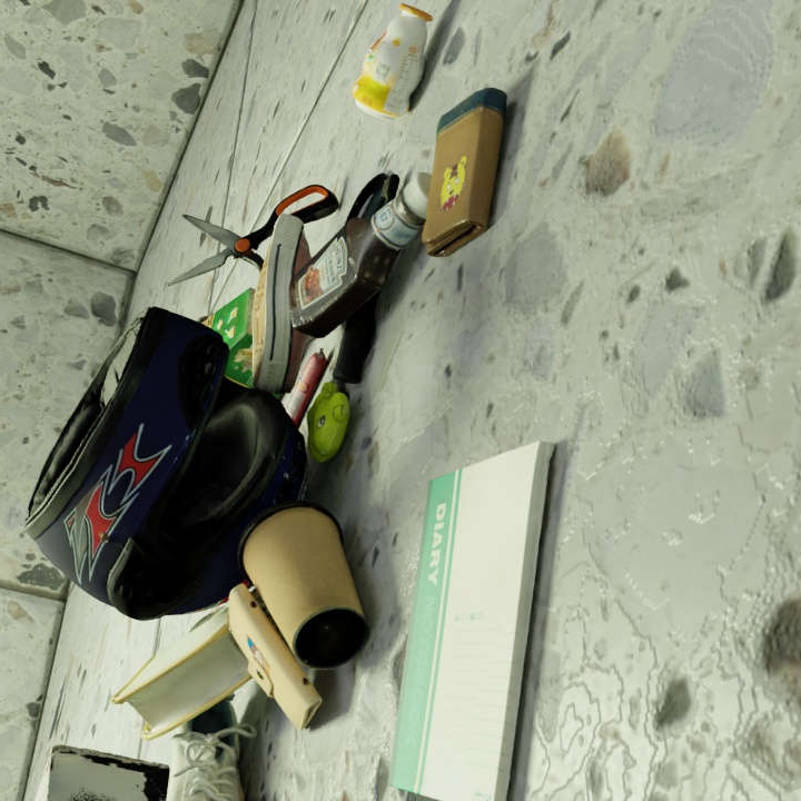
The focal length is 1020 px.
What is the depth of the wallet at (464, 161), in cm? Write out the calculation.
Edges: (476, 91), (453, 252)
Real size ≈ 13.0 cm
Size in the image = sqrt((476 - 453)^2 + (252 - 91)^2) = 163 px
Depth = focal length * real size / size in the image = 1020 * 13.0 / 163 = 81.3 cm
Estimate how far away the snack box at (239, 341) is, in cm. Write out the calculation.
Edges: (248, 288), (248, 387)
Real size ≈ 11.9 cm
Size in the image = 387 - 288 = 99 px
Depth = focal length * real size / size in the image = 1020 * 11.9 / 99 = 122.6 cm
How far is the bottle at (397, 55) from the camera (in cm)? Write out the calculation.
Edges: (416, 8), (373, 116)
Real size ≈ 11.8 cm
Size in the image = sqrt((416 - 373)^2 + (116 - 8)^2) = 116 px
Depth = focal length * real size / size in the image = 1020 * 11.8 / 116 = 103.8 cm
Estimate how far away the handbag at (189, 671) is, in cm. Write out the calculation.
Edges: (111, 702), (228, 608)
Real size ≈ 14.7 cm
Size in the image = sqrt((228 - 111)^2 + (702 - 608)^2) = 150 px
Depth = focal length * real size / size in the image = 1020 * 14.7 / 150 = 100.0 cm
